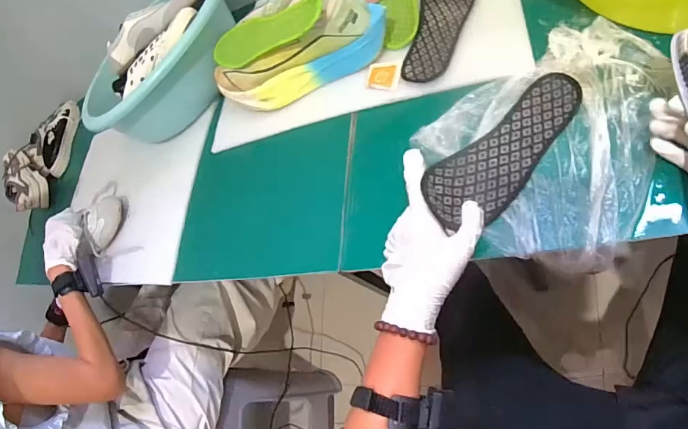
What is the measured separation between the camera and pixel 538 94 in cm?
47.3

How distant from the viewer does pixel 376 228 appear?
623 millimetres

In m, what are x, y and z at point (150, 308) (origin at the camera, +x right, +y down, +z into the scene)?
(-0.474, 0.218, 0.994)

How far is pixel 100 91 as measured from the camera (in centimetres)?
78.1

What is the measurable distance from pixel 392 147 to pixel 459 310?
37.7cm

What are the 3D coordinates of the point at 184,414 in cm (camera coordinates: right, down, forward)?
(-32.6, 36.9, 76.3)

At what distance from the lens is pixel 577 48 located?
0.47 metres

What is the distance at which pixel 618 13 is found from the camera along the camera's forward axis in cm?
43.8

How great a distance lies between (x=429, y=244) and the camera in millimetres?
436

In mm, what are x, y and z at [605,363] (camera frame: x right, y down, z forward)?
(624, 382, 930)

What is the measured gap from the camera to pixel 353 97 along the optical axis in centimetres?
60.1

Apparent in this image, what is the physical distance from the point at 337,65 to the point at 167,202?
0.38 metres

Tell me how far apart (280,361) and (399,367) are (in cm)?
70.2

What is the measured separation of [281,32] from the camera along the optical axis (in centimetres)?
57.1

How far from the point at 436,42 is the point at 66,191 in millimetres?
1030

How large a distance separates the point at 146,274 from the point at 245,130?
0.29 meters

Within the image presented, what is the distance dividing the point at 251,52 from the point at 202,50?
0.13 m

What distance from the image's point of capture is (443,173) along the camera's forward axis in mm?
479
